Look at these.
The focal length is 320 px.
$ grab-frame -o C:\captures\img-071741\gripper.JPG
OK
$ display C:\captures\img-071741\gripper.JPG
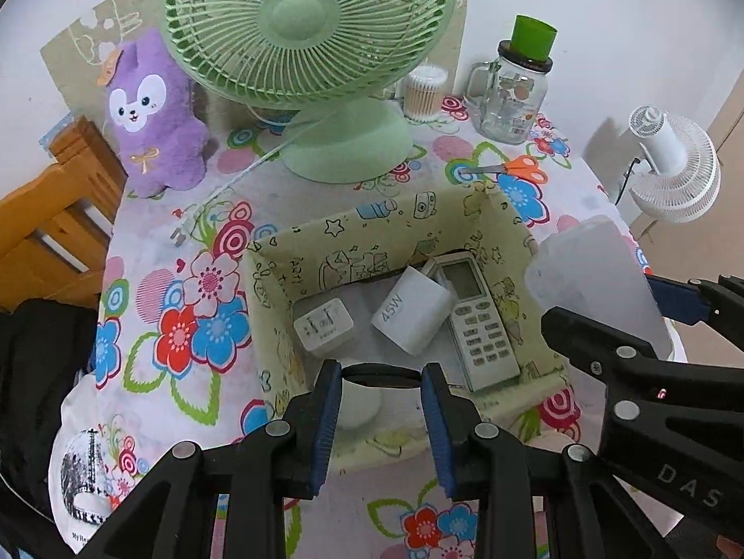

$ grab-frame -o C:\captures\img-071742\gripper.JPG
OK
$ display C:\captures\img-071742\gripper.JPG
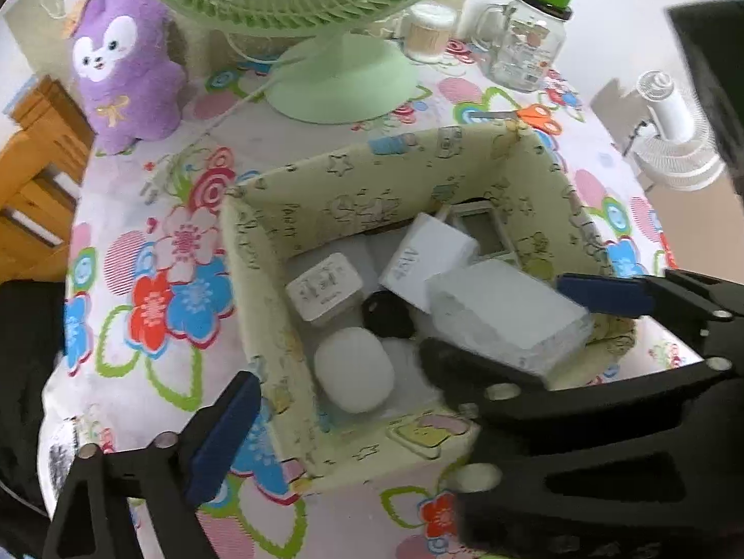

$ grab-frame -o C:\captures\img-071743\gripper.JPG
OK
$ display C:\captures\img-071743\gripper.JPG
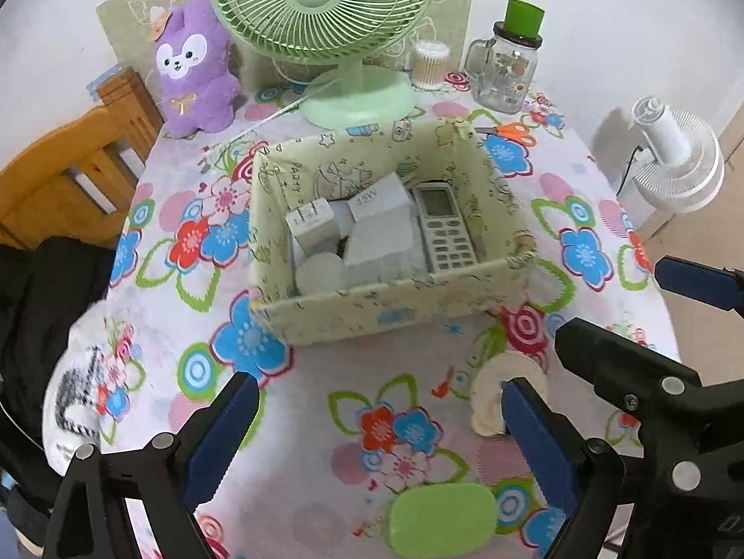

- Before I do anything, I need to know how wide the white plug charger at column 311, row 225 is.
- 4.0 centimeters
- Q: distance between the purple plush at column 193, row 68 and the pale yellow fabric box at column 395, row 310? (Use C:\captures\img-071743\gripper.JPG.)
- 42.2 centimeters
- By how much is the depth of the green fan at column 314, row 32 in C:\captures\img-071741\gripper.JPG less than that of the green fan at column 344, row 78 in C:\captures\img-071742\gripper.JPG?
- 12.3 centimeters
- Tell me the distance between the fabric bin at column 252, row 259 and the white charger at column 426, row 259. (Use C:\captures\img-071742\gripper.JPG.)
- 10.6 centimeters
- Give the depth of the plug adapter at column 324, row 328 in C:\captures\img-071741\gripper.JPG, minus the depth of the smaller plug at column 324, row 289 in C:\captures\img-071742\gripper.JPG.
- 4.3 centimeters
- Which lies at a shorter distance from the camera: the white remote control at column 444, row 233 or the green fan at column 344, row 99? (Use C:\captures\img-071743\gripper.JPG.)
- the white remote control
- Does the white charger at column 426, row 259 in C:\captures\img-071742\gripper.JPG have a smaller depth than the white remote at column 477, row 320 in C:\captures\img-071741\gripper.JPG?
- yes
